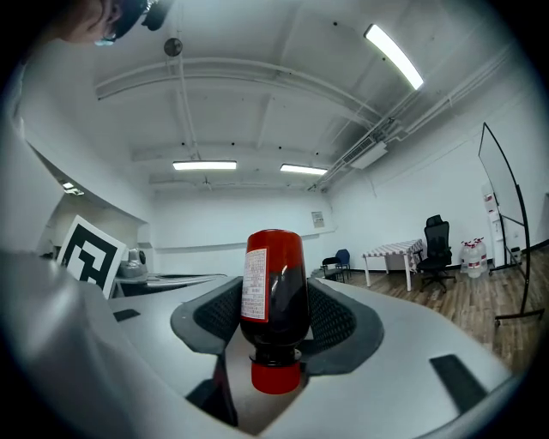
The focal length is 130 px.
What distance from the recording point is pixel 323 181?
4.123 meters

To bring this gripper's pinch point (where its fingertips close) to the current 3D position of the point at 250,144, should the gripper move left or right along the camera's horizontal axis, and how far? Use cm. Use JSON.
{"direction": "left", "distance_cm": 58.9}

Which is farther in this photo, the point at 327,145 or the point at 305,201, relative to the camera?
the point at 305,201

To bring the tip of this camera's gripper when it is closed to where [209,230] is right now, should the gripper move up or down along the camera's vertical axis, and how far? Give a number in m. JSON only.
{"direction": "down", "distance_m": 0.379}

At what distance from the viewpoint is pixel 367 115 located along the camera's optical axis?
2152 mm

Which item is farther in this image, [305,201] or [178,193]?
[305,201]

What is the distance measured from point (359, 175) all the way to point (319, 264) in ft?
10.424

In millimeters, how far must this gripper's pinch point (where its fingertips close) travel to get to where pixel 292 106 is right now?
2912

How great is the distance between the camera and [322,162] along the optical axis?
12.131 ft

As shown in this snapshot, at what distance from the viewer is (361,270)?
11.539ft

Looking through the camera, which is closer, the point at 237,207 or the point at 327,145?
the point at 327,145

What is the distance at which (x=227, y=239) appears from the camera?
11.821 feet

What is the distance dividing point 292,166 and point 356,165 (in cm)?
178.6

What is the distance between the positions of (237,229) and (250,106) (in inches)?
121.10

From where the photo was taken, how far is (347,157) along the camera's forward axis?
2.908 m

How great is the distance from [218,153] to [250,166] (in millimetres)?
951

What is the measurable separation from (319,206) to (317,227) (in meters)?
0.842

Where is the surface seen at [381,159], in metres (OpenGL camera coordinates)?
(2.862, 1.493, -2.776)

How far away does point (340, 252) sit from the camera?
12.369 ft

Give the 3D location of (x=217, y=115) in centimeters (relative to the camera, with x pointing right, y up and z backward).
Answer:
(-109.1, 190.1, -199.7)

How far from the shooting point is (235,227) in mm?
3749

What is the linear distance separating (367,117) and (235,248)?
4.812 meters

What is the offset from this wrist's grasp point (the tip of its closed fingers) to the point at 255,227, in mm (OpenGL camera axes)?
(-592, -322, -3799)

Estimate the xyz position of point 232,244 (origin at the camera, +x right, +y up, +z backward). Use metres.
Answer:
(-1.236, -0.851, -3.600)

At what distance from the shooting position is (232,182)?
3735 millimetres
